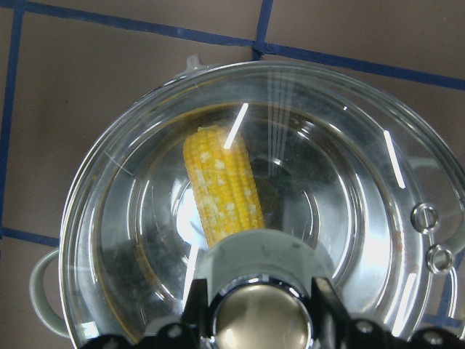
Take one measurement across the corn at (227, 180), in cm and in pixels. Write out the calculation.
Real size ≈ 4.7 cm
Endpoints: (193, 190), (251, 174)
Size in pixels = √((251 - 193)² + (190 - 174)²) = 60 px
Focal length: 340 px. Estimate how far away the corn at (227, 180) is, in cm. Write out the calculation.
Distance from the camera = focal length · real size / size in pixels = 340 · 4.7 / 60 = 26.6 cm
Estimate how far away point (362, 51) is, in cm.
32.4
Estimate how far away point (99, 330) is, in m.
0.219
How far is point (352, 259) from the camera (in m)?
0.267
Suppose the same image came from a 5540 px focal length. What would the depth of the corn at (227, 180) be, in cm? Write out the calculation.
Distance from the camera = focal length · real size / size in pixels = 5540 · 4.7 / 60 = 434.0 cm
